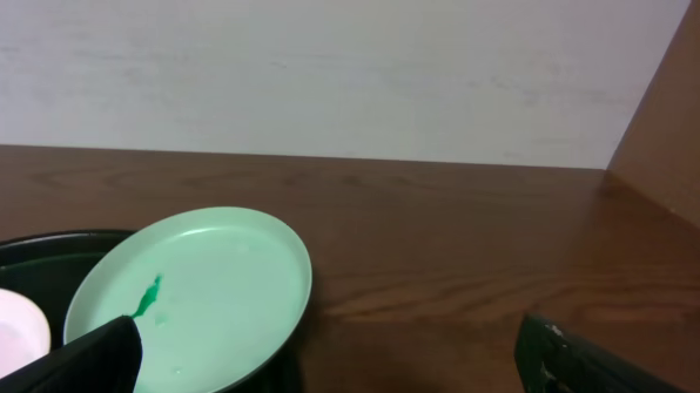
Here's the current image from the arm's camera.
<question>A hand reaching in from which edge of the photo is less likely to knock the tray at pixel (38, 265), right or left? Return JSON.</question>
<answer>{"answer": "right"}</answer>
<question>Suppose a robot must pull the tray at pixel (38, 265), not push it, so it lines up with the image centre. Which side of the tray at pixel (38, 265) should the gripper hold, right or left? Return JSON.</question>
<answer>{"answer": "right"}</answer>
